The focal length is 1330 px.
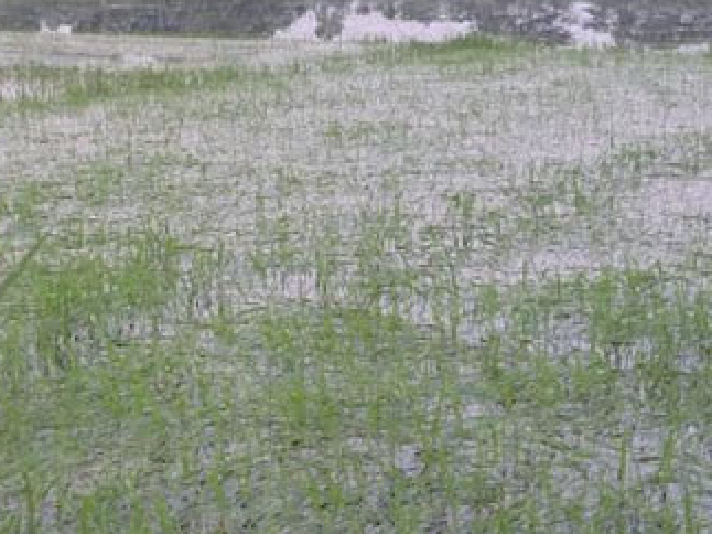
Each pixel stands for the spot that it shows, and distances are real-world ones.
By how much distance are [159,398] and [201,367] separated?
1.02ft

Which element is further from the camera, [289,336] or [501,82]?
[501,82]

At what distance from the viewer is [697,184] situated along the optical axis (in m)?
9.53

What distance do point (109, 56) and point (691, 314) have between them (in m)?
17.7

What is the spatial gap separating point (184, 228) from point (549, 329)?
2.74 metres

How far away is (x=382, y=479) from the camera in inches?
166

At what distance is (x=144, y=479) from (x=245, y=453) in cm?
37

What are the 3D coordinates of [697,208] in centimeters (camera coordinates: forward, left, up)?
(867, -212, 36)

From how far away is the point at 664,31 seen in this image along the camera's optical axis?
25517 mm

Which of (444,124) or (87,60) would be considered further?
(87,60)

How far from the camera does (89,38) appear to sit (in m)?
27.1

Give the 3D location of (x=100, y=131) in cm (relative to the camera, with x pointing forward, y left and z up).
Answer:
(1201, 233, 124)

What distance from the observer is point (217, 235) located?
762 centimetres

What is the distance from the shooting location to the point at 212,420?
460cm

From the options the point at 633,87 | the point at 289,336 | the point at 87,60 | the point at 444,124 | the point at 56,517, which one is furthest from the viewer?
the point at 87,60

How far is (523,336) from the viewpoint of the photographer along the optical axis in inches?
224

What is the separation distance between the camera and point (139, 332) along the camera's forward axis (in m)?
5.76

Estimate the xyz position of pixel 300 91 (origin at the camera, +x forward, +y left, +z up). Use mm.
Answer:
(15508, 648, 2028)

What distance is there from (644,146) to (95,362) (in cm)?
698

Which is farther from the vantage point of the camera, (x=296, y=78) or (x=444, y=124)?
(x=296, y=78)

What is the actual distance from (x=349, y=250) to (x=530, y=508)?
11.3ft

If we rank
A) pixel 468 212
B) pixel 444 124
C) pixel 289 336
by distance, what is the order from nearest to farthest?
pixel 289 336, pixel 468 212, pixel 444 124

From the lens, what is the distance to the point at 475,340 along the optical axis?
5.72 meters
